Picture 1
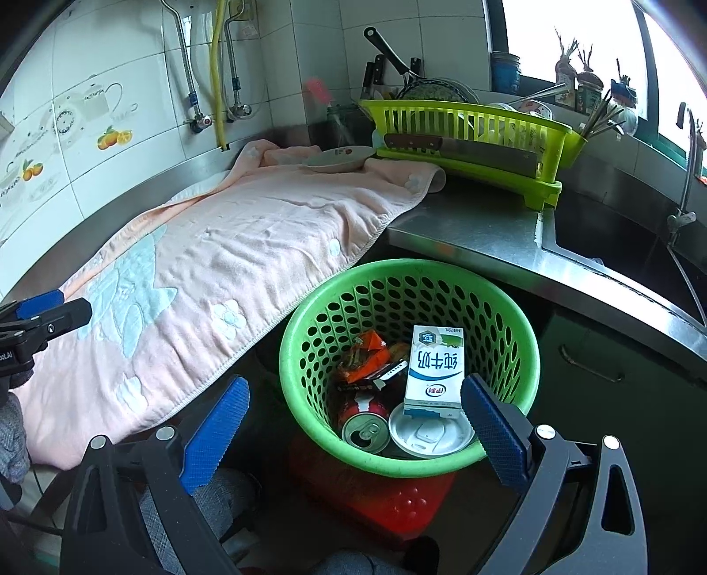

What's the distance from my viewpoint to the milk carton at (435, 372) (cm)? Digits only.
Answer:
27.7
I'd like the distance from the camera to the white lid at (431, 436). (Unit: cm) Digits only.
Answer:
25.4
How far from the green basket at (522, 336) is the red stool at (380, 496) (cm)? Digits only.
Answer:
30.7
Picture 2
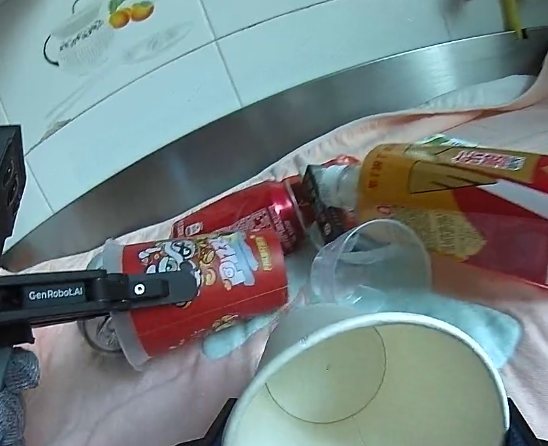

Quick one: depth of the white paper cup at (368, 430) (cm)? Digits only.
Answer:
11.9
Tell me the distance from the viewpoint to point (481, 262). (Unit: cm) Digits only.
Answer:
19.4
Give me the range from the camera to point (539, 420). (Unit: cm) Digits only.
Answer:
12.0
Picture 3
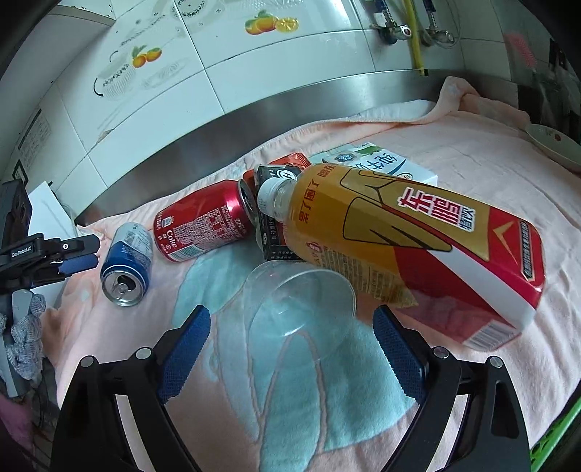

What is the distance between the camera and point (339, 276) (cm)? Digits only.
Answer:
12.4
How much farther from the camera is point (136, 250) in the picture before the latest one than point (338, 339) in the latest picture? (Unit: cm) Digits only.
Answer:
13.3
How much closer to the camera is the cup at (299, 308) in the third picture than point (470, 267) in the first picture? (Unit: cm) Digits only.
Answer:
17.2
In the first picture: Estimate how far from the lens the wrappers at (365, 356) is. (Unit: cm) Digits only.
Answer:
32.4
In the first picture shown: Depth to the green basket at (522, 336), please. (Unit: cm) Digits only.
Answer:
25.1
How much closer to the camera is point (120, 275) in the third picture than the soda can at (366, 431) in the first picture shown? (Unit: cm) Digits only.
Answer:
7.9
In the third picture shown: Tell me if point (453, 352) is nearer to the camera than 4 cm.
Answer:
no
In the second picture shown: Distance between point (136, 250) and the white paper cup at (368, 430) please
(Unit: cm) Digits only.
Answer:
19.8
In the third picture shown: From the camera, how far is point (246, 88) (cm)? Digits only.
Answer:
33.1
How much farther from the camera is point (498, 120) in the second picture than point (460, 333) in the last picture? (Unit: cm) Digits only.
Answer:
37.7
